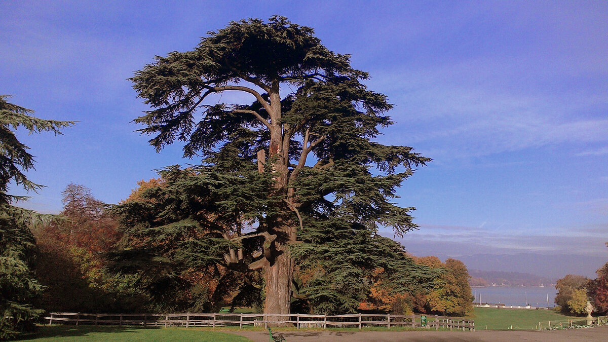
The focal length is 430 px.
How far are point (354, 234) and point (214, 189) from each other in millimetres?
7159

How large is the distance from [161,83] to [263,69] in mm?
6461

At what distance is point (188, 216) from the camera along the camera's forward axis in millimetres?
21953

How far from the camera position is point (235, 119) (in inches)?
1033

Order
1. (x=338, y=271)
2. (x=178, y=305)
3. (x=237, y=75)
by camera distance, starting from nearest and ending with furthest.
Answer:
(x=338, y=271)
(x=237, y=75)
(x=178, y=305)

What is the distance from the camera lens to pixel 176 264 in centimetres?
2088

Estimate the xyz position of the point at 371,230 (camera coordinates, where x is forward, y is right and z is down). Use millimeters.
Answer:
(20844, 3286, 2904)

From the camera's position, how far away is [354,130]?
22062 millimetres

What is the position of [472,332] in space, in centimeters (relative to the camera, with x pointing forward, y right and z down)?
(2341, 922, 882)

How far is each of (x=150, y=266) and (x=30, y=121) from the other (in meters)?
8.16

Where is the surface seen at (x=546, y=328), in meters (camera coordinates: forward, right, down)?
(48.50, 27.40, 17.75)

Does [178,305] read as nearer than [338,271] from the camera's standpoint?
No

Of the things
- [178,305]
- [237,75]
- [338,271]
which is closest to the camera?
[338,271]

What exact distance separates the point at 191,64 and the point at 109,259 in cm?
1057

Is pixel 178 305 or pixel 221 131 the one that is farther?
pixel 178 305

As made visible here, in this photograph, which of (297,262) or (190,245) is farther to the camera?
(297,262)

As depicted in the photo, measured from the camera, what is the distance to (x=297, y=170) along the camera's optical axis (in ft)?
75.7

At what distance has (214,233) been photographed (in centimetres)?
2231

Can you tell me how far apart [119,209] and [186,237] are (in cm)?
404

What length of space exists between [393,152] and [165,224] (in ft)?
41.7

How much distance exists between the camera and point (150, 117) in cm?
2242

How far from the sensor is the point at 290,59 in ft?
80.2

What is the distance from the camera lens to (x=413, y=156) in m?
23.9
